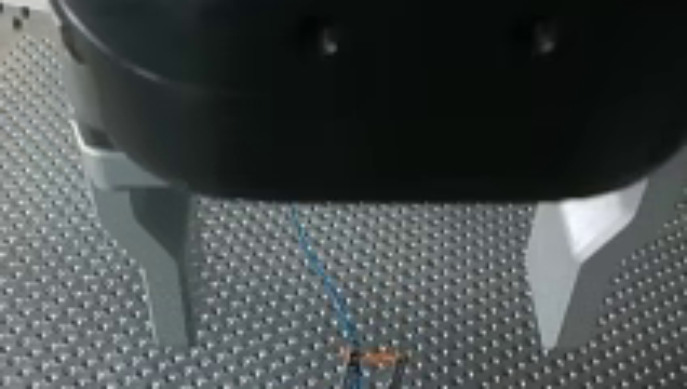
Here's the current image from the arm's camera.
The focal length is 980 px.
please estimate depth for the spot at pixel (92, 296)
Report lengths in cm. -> About 75.3 centimeters
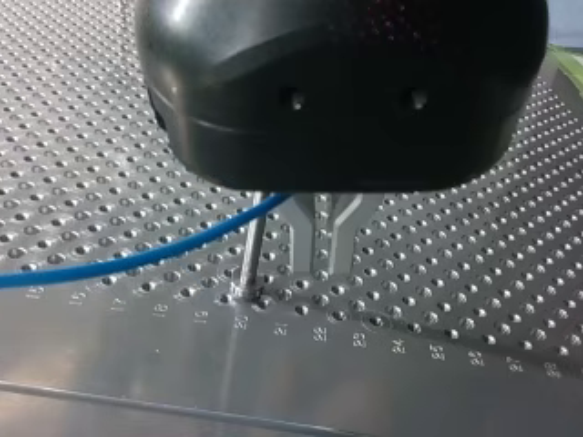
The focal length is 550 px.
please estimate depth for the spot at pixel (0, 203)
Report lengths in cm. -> About 31.5 centimeters
